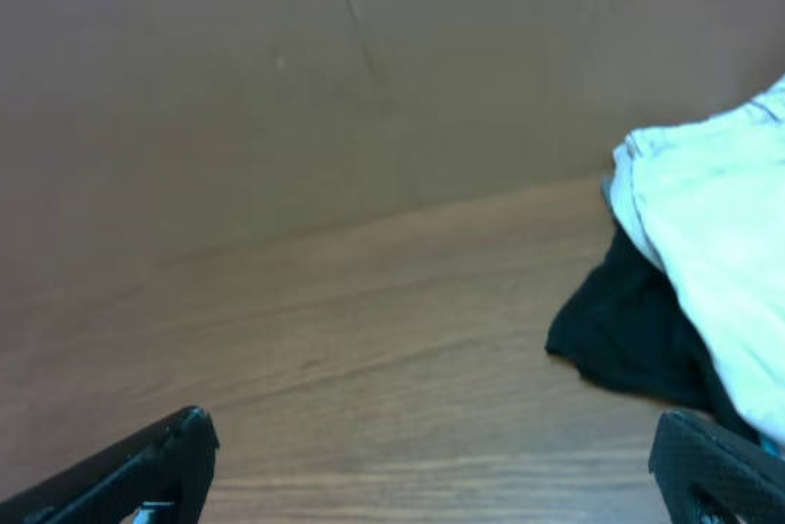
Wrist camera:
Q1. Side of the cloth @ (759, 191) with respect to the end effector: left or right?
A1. right

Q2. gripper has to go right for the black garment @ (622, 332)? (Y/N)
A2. Y

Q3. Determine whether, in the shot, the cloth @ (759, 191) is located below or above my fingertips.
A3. above

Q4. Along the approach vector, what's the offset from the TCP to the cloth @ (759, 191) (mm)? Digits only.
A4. 314

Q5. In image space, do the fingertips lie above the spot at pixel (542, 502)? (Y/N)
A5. Y

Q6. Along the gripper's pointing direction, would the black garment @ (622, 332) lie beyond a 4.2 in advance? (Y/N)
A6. Y

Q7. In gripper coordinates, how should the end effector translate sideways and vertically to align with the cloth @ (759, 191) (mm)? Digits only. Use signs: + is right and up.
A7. 274, -40

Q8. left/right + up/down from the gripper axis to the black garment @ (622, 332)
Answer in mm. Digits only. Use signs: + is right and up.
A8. 151, -140

